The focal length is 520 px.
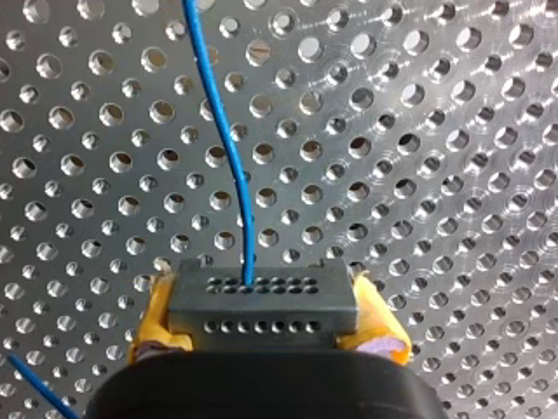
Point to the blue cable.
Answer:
(225,131)

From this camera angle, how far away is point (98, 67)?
20.2 centimetres

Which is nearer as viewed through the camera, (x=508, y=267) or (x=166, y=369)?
(x=166, y=369)

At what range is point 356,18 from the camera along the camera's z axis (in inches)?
7.87

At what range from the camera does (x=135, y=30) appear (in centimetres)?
19.5

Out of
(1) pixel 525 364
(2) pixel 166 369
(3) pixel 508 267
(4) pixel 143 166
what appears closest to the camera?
(2) pixel 166 369

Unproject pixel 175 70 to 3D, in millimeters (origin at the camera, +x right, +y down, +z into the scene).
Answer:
(-40, -53, 203)

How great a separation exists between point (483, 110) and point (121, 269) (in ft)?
0.566

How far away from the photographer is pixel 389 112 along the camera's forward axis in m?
0.216

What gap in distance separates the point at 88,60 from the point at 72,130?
0.029 metres

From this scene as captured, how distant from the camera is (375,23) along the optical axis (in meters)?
0.201

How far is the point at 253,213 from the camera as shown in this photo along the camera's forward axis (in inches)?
9.11

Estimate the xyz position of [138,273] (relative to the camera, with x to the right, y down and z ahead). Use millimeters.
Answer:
(-65, 30, 240)

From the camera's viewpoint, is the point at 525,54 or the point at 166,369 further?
the point at 525,54

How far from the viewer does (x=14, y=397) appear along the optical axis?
0.873 feet

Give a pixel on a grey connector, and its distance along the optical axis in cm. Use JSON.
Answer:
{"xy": [260, 292], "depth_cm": 11.8}

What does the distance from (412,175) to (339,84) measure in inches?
2.03

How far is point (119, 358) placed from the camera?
26.1 centimetres

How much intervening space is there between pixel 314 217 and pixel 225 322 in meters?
0.125
